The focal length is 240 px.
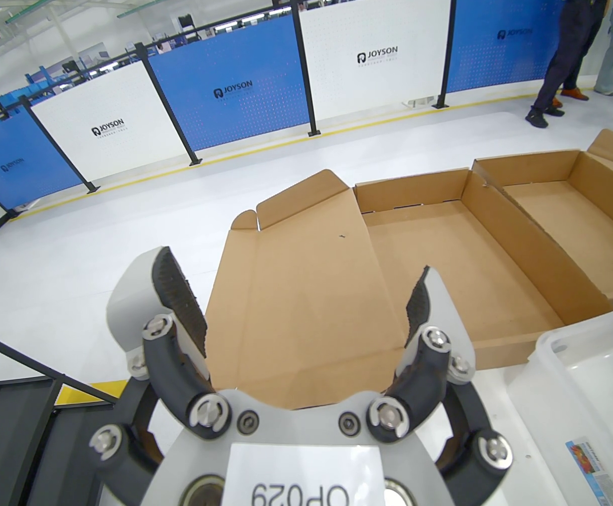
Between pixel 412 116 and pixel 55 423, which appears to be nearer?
pixel 55 423

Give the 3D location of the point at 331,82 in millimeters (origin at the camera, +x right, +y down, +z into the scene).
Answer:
(260, -1741, 2425)

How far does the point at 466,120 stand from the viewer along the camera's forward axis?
2275 millimetres

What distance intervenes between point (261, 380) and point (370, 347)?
0.128 metres

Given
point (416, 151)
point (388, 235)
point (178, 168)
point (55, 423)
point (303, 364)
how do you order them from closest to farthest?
point (303, 364), point (388, 235), point (55, 423), point (416, 151), point (178, 168)

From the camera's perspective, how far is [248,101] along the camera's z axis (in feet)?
8.236

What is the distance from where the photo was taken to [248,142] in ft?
9.211

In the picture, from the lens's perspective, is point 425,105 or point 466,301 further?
point 425,105

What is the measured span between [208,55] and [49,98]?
1.694 metres

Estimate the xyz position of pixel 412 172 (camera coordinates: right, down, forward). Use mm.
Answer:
(784, -593, 1802)

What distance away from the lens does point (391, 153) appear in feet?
6.794

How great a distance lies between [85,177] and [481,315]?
3923mm

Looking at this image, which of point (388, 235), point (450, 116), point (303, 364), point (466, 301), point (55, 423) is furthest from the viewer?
point (450, 116)

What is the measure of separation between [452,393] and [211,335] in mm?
318

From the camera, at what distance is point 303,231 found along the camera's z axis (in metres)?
0.421

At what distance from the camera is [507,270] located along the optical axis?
34.6 centimetres

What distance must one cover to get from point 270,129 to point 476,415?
10.158ft

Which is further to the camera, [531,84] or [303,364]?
[531,84]

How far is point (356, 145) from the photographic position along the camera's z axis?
2294mm

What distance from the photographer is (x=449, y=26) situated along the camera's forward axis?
214.5 centimetres

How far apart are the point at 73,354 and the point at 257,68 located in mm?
2753

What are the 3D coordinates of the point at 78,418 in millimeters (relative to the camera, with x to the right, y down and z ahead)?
(-786, 572, 718)

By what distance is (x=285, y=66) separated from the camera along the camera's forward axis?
7.625 feet
